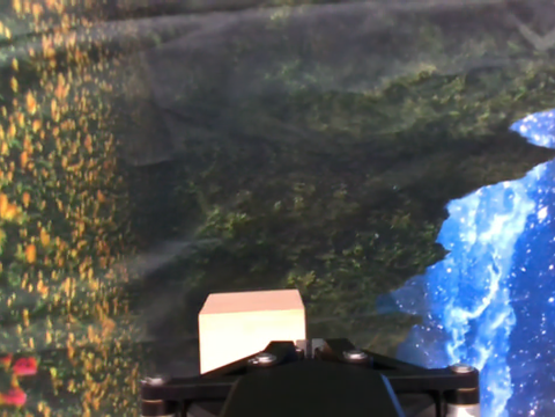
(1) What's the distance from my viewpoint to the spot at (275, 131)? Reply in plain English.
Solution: 13.9 in.
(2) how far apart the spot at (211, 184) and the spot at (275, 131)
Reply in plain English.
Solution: Close to 2.2 in.
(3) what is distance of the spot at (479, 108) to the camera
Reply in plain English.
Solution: It's about 14.0 in away.
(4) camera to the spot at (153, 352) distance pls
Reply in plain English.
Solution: It's roughly 13.9 in from the lens.
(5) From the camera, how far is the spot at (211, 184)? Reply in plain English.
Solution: Close to 13.9 in.
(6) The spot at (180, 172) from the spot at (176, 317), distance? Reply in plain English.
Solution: Roughly 3.8 in.
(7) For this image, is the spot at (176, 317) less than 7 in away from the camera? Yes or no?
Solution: No.
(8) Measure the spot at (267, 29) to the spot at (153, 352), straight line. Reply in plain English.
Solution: Somewhere around 9.0 in.
